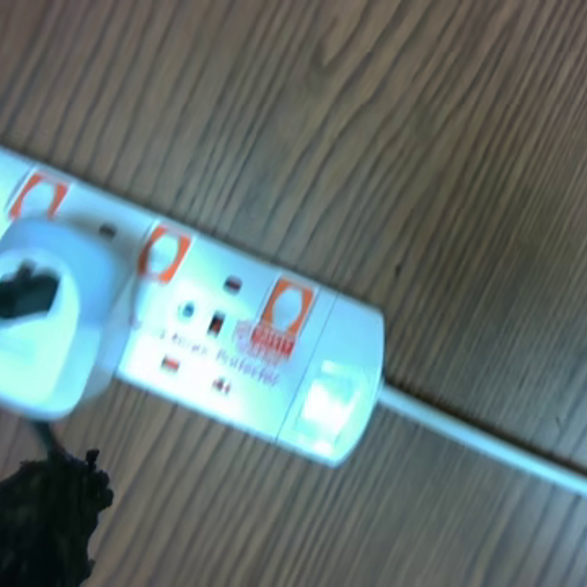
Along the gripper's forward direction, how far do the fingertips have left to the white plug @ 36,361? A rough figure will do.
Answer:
82 millimeters
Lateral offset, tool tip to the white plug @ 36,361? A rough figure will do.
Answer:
left 110 millimeters
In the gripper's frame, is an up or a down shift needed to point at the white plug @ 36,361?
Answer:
down
